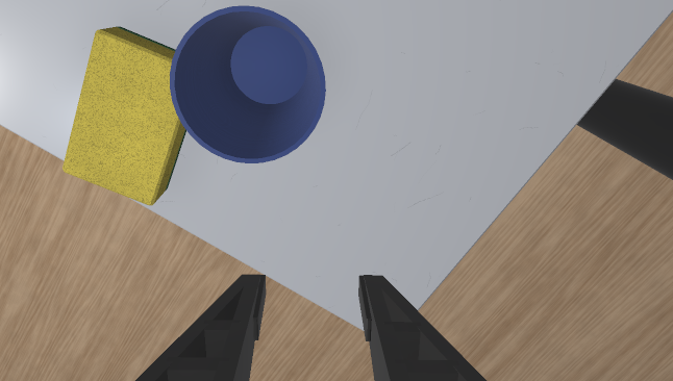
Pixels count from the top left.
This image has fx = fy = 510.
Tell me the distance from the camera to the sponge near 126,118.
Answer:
36.4 centimetres
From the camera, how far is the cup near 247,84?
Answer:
38.6 centimetres
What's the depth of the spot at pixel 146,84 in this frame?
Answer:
35.5 centimetres
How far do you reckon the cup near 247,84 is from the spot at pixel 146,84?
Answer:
7.4 centimetres
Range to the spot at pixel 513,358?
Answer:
154.4 centimetres
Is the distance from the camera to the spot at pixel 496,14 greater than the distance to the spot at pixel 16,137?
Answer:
no
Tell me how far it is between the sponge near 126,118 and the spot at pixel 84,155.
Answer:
4.6 centimetres
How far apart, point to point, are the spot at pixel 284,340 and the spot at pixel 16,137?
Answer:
94.1 centimetres
